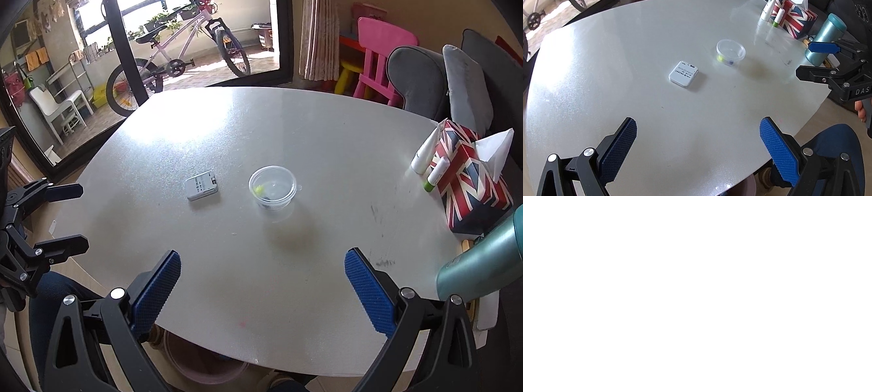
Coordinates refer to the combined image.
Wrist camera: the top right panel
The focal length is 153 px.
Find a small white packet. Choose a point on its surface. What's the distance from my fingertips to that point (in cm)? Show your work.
Where the fingertips would meet: pixel (698, 117), depth ≈ 13.1 cm
Small white packet: pixel (683, 74), depth ≈ 26.5 cm
Ahead = object depth − fingertip depth = 26.5 − 13.1 = 13.4 cm
Right of the fingertips ≈ -2.6 cm
Down from the fingertips ≈ -4.1 cm
Distance = √(ahead² + right² + down²) = √(13.4² + (-2.6)² + (-4.1)²) = 14.3 cm
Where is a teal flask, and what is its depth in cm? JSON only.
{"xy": [825, 39], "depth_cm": 28.9}
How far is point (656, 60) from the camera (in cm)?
28.8
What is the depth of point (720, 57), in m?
0.30
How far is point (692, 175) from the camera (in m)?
0.18
